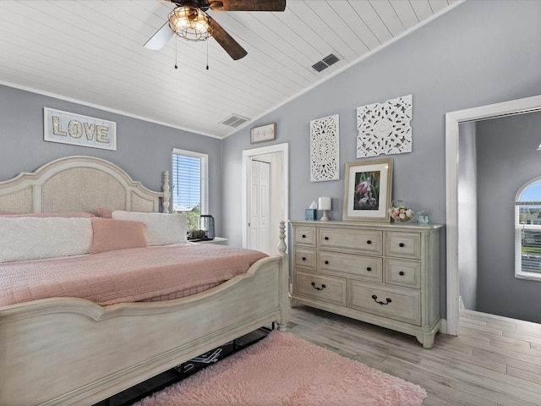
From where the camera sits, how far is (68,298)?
1411mm

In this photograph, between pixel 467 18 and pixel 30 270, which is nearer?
pixel 30 270

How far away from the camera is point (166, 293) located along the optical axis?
1.85 metres

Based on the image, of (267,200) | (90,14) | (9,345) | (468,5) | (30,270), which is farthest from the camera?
(267,200)

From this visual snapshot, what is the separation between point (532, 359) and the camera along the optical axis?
2.26 meters

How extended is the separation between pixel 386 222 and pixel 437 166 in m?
0.72

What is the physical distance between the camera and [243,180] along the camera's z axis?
4594mm

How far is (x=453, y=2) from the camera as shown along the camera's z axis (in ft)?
8.85

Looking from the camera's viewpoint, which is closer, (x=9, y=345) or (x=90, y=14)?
(x=9, y=345)

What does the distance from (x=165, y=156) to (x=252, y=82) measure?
5.38 feet

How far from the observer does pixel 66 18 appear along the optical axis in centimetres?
223

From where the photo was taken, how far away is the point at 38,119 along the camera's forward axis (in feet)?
10.1

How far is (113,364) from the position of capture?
1.58 metres

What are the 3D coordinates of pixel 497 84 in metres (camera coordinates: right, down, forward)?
(1.96, -1.02, 2.53)

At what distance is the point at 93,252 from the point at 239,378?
63.4 inches

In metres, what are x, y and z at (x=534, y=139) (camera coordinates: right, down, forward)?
(3.20, -0.77, 3.55)

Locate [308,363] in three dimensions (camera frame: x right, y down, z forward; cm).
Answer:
(28, 118, 216)

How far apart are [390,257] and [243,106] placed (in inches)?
107

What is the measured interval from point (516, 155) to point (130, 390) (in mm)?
4780

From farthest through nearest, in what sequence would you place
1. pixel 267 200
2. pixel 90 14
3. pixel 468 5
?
pixel 267 200, pixel 468 5, pixel 90 14

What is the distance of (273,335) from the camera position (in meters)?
2.60

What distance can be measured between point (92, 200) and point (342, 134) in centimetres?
302

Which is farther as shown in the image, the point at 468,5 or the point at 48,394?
the point at 468,5
